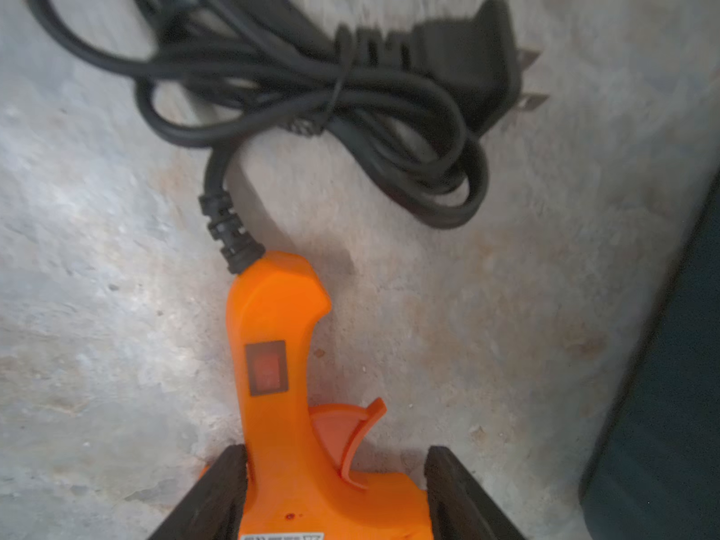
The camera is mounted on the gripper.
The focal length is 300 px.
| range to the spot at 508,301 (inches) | 5.0 |
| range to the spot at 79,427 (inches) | 3.6 |
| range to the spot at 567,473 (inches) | 6.7 |
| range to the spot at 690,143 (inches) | 5.2 |
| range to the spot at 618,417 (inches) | 6.3 |
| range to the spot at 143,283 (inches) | 3.4 |
